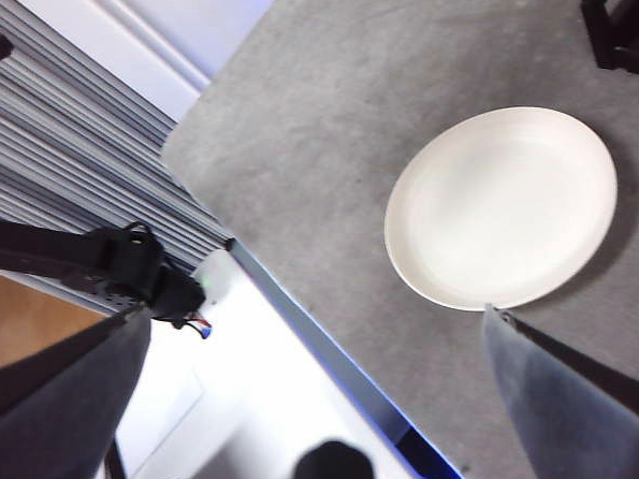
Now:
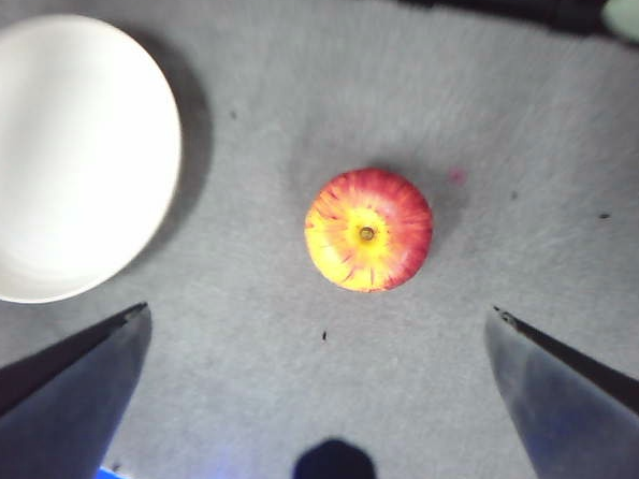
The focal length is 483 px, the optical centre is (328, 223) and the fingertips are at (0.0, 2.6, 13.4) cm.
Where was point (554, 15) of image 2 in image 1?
out of view
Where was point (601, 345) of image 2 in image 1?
out of view
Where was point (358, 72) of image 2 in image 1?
out of view
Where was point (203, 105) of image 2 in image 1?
[634, 191]
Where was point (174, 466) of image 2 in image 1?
out of view
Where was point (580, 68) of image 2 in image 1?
out of view
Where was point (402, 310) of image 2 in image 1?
out of view
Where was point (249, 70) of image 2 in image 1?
out of view
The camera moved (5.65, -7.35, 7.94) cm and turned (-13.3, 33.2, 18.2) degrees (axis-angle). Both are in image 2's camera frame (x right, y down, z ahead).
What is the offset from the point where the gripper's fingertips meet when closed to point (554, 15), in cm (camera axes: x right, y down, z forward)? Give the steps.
Match in image 1: out of view, so can't triangulate
Depth: about 29.9 cm
Right of the camera = (x - centre x) * depth / focal length = (554 - 328) * 29.9 / 483 = 14.0 cm
Down from the camera = (y - centre y) * depth / focal length = (15 - 223) * 29.9 / 483 = -12.9 cm
Offset = (right, down, depth) - fingertips = (14.0, -12.9, 29.9) - (0.0, 2.6, 13.4) = (14.0, -15.5, 16.5) cm
Between the fingers? no
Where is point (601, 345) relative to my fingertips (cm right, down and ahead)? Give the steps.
Match in image 1: out of view, so can't triangulate
Depth: about 28.3 cm
Right of the camera = (x - centre x) * depth / focal length = (601 - 328) * 28.3 / 483 = 16.0 cm
Down from the camera = (y - centre y) * depth / focal length = (345 - 223) * 28.3 / 483 = 7.1 cm
Offset = (right, down, depth) - fingertips = (16.0, 7.1, 28.3) - (0.0, 2.6, 13.4) = (16.0, 4.5, 14.9) cm
Between the fingers? no
